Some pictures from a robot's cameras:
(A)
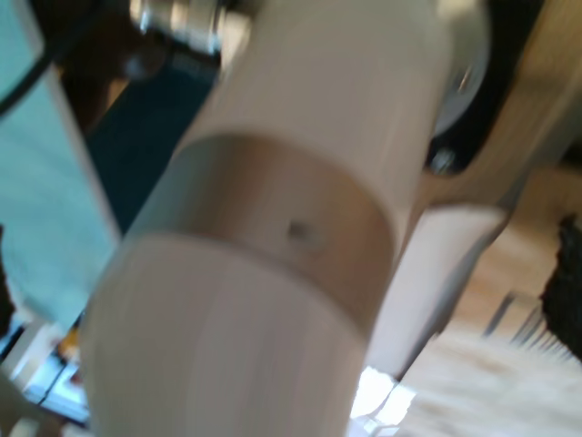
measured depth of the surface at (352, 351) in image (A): 0.16 metres
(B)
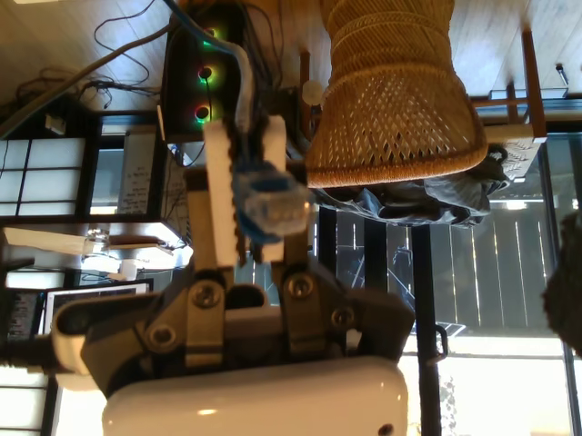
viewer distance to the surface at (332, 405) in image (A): 0.15 metres
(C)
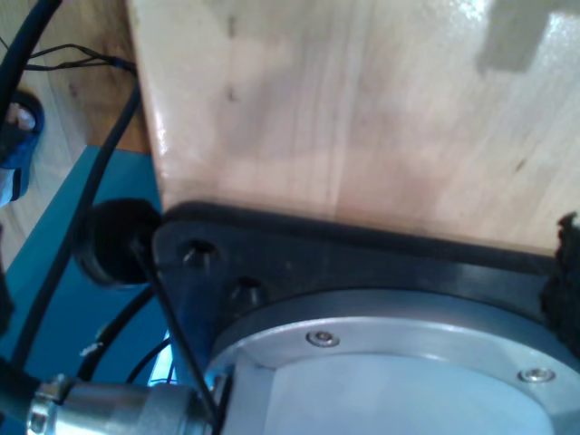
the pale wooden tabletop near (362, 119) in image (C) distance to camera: 0.11 metres
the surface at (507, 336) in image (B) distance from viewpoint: 3.08 metres
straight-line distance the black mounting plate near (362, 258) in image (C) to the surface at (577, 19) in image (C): 0.07 metres
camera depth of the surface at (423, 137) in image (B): 1.45 metres
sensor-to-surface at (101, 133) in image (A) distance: 0.44 metres
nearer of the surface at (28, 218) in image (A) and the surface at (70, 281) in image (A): the surface at (28, 218) in image (A)
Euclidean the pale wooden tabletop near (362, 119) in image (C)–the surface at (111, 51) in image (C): 1.06 metres
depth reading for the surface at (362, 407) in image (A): 0.49 metres
